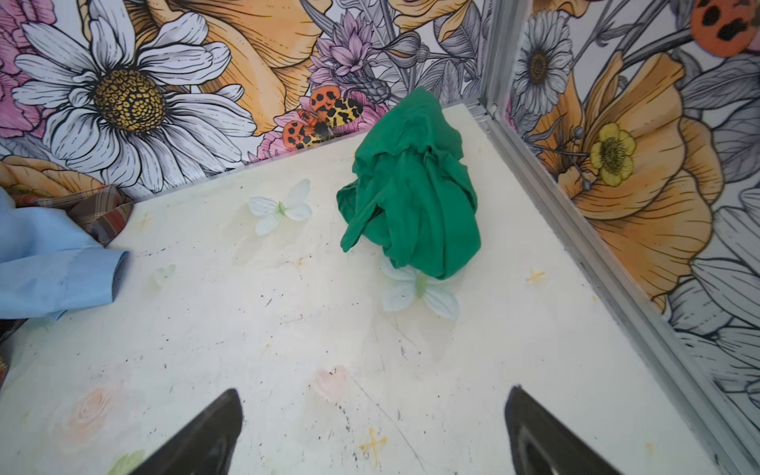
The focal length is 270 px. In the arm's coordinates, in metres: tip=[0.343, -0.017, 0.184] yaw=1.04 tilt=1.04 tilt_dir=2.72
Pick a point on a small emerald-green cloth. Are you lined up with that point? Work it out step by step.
Small emerald-green cloth: pixel (410, 200)
Where the gripper would land if lowered vertically: (405, 419)
Gap right in the image ~ 0.022 m
Gap up in the image ~ 0.173 m
Image right, in the arm's axes = (cos(yaw), sin(yaw)) = (cos(1.04), sin(1.04)) = (0.506, 0.862)
Image up, in the arm's axes = (-sin(yaw), cos(yaw)) = (-0.862, 0.506)
Move = gap right * image right + gap up * image up = 0.022 * (0.506, 0.862) + 0.173 * (-0.862, 0.506) = (-0.138, 0.107) m
New position = tip + move = (0.343, -0.017) + (-0.138, 0.107) = (0.205, 0.090) m
Distance to move = sqrt((-0.138)**2 + 0.107**2) = 0.175 m
Lined up (within 0.02 m)? 0.175 >= 0.02, so no
